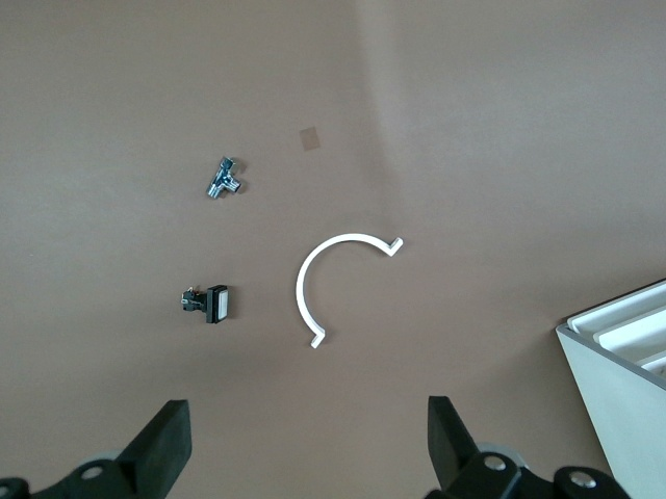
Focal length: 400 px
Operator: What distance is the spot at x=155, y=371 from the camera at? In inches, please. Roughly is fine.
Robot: 24 inches
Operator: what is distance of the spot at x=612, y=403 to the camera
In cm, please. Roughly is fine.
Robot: 50 centimeters
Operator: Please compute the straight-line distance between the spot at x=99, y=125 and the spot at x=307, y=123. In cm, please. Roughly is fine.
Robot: 30 centimeters
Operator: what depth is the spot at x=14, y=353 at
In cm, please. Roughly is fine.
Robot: 61 centimeters
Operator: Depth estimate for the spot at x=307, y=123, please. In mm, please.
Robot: 564 millimeters
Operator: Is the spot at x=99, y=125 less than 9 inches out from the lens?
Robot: no
